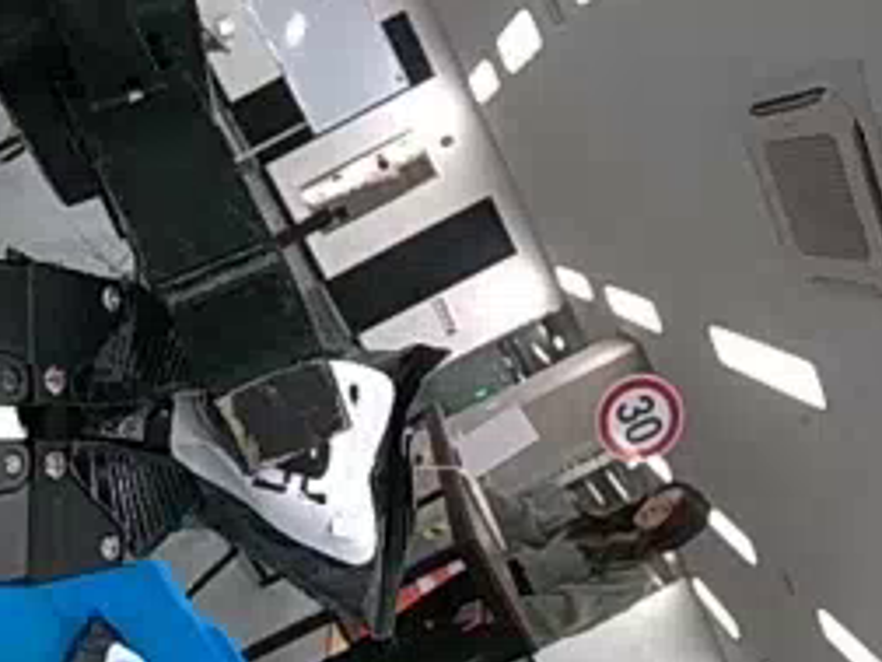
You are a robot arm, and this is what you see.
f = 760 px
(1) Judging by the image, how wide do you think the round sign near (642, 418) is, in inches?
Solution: around 16.0 inches
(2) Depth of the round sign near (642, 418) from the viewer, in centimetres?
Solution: around 390.6 centimetres
